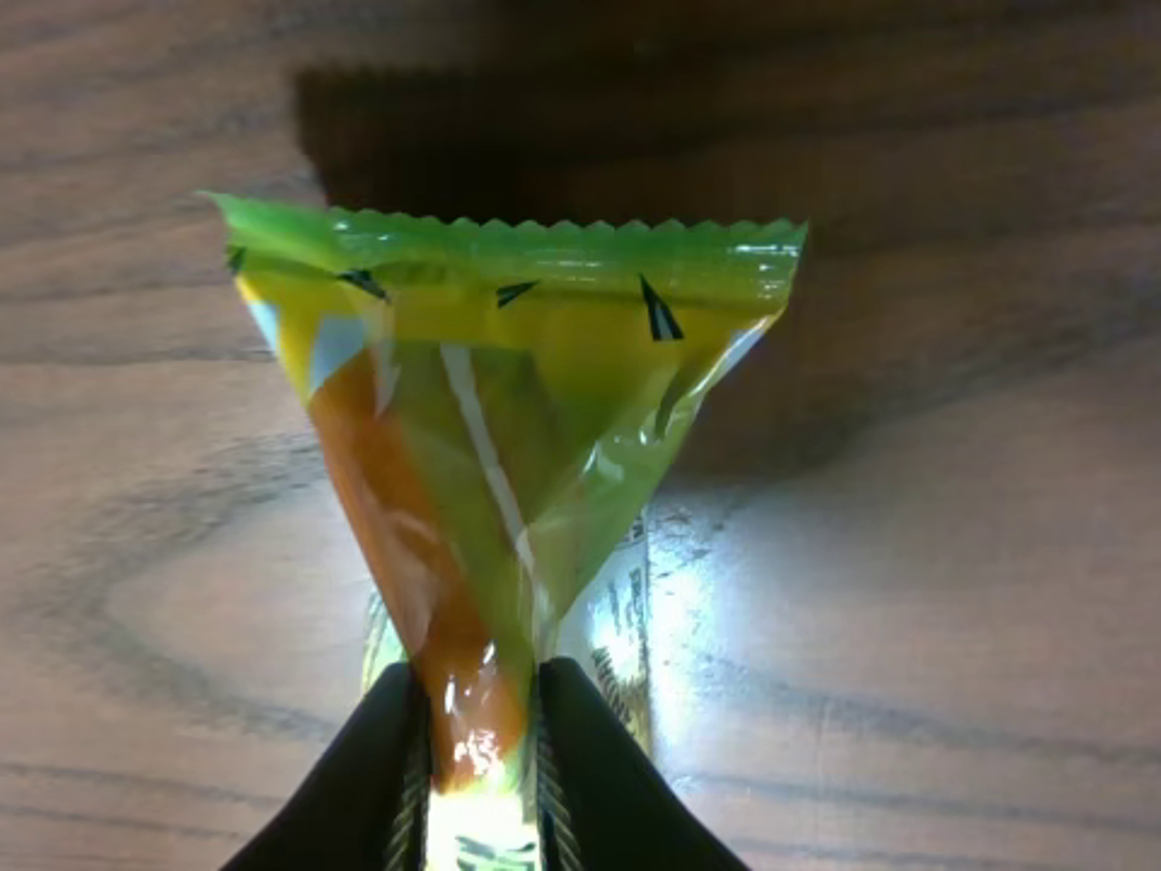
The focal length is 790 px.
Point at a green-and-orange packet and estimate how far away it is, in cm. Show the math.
Position in the image: (504, 352)
Endpoints: (484, 784), (511, 226)
Size in pixels = sqrt((511 - 484)^2 + (784 - 226)^2) = 559 px
Actual size ≈ 5.8 cm
Depth = focal length * actual size / size in pixels = 790 * 5.8 / 559 = 8.2 cm
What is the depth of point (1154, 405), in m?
0.087
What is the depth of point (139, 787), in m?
0.153
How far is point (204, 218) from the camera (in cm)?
10.0
